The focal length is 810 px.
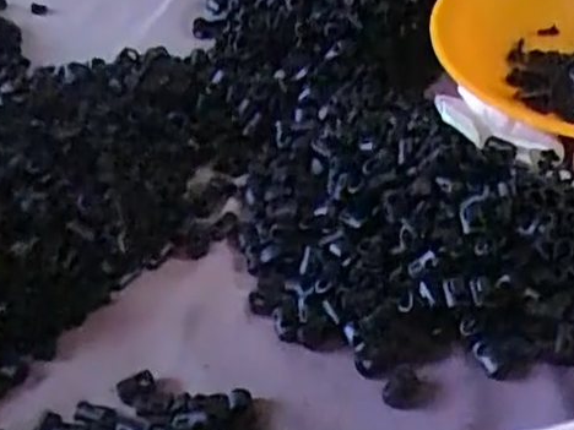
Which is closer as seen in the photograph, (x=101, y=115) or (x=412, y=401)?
(x=412, y=401)

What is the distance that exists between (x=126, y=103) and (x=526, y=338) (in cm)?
32.6

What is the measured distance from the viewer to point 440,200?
481 mm

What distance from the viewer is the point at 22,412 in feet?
1.47

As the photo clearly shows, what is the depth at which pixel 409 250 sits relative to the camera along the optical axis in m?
0.46

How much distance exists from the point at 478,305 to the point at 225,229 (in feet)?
0.58

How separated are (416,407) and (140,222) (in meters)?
0.21

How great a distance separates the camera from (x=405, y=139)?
0.52 meters

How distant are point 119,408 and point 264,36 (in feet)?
1.07

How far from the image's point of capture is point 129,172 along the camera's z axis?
0.55 meters

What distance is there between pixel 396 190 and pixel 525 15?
24.3 centimetres

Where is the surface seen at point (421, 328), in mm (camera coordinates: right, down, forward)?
(72, 62, 435)

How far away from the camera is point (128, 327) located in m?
0.49

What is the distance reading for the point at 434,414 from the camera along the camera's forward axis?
1.366 ft

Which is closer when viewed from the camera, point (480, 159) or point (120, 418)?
point (120, 418)

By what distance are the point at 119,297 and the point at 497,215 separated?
23.0 centimetres

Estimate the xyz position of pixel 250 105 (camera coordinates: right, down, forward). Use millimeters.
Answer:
(-25, -78, 586)

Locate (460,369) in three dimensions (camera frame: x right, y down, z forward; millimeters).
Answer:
(93, 83, 428)

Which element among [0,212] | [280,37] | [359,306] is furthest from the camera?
[280,37]

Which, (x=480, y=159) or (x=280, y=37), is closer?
(x=480, y=159)

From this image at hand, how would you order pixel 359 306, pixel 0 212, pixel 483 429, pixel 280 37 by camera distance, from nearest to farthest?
pixel 483 429 < pixel 359 306 < pixel 0 212 < pixel 280 37

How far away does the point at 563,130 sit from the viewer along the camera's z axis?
1.735 feet

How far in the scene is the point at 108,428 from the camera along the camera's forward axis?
1.388 feet
